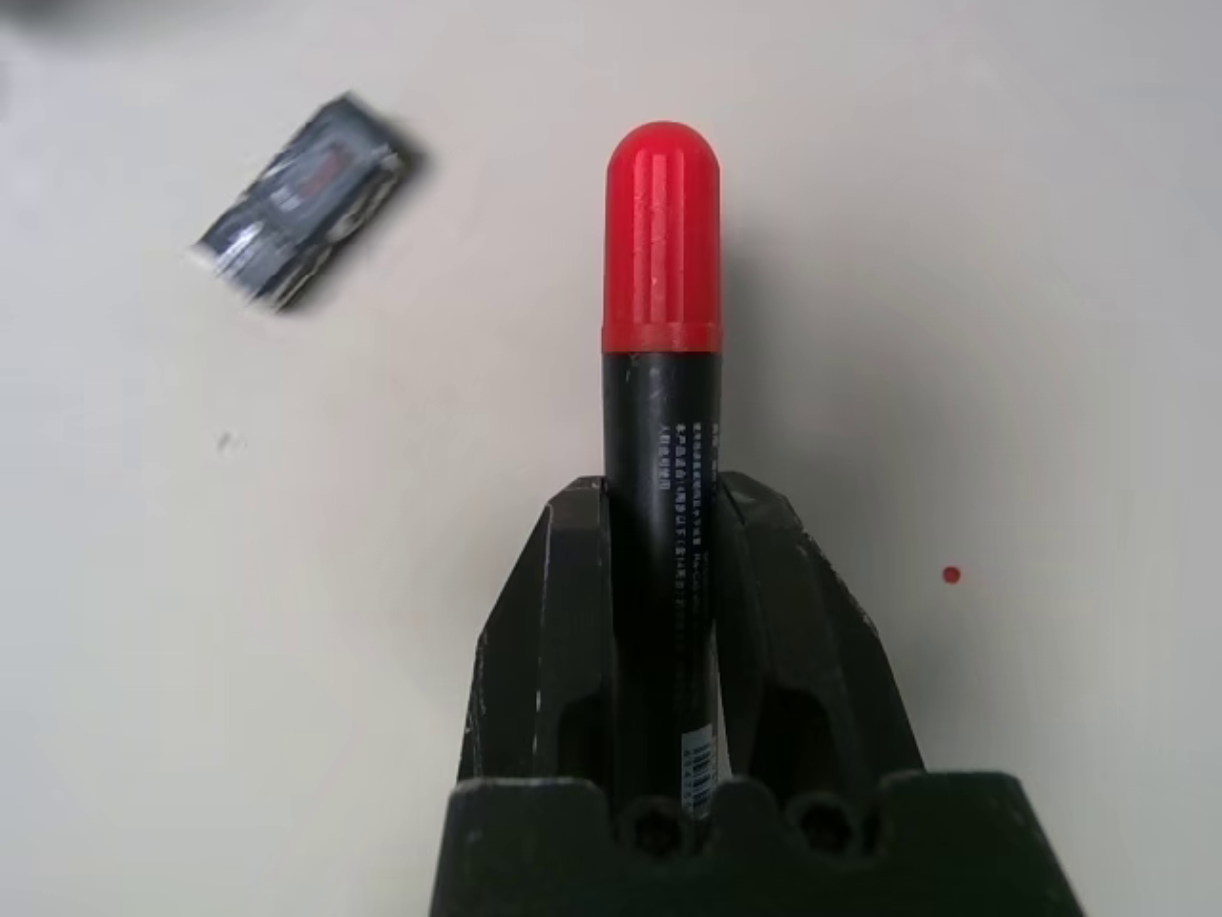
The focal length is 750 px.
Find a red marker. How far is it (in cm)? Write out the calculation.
Position in the image: (661, 325)
Edges: (606, 469), (715, 469)
Span in pixels = 715 − 606 = 109 px
True span ≈ 1.6 cm
Distance from the camera = focal length × true span / span in pixels = 750 × 1.6 / 109 = 11.0 cm
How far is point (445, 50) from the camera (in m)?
0.15
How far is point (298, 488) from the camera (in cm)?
15.5
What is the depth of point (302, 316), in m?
0.15
